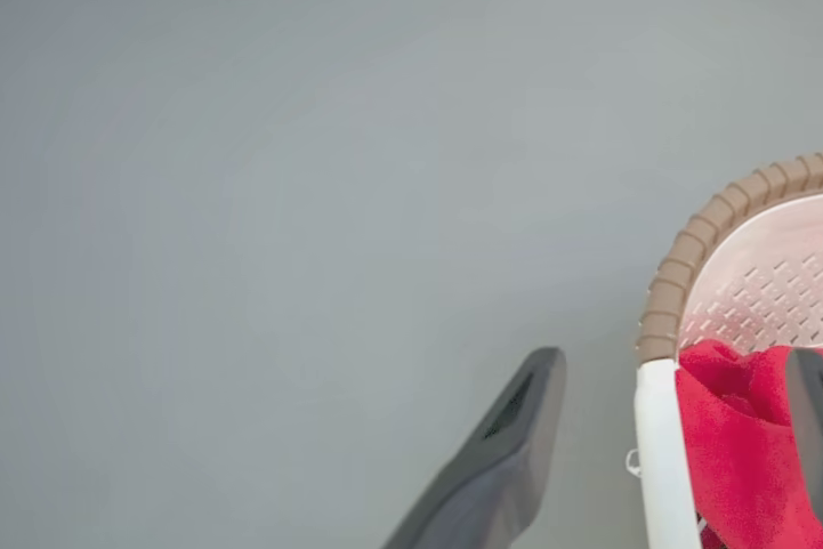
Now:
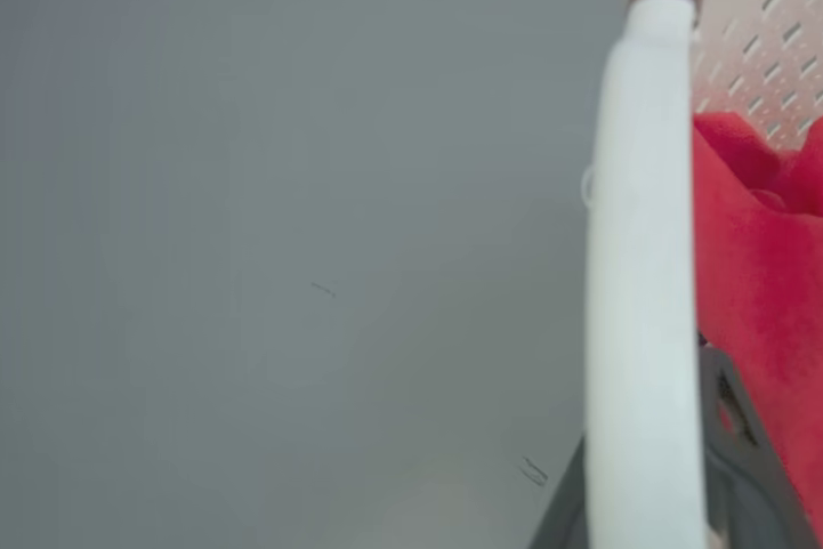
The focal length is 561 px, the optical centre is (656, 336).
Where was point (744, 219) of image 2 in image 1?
[719, 423]
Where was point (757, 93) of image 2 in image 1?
[721, 322]
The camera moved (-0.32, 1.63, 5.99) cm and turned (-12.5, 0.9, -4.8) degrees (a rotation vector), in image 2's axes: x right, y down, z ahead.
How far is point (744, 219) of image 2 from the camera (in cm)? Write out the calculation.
Match in image 1: (719, 423)
Lens distortion: small
Without the rotation = (719, 423) rotated by (12.5, -0.9, 4.8) degrees = (707, 305)
Disparity in y = 305 - 219 = 86 px
Pixels from centre = 305 - 336 = -31 px
Depth = (focal length * move down - pixels from centre * move ahead) / disparity = (561 * 1.63 - (-31) * 5.99) / 86 = (914.43 - (-185.69)) / 86 = 1100.12 / 86 = 12.8 cm
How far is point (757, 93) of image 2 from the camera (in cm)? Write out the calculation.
Match in image 1: (721, 322)
Lens distortion: small
Without the rotation = (721, 322) rotated by (12.5, -0.9, 4.8) degrees = (720, 203)
Disparity in y = 203 - 93 = 110 px
Pixels from centre = 203 - 336 = -133 px
Depth = (focal length * move down - pixels from centre * move ahead) / disparity = (561 * 1.63 - (-133) * 5.99) / 110 = (914.43 - (-796.67)) / 110 = 1711.1 / 110 = 15.6 cm
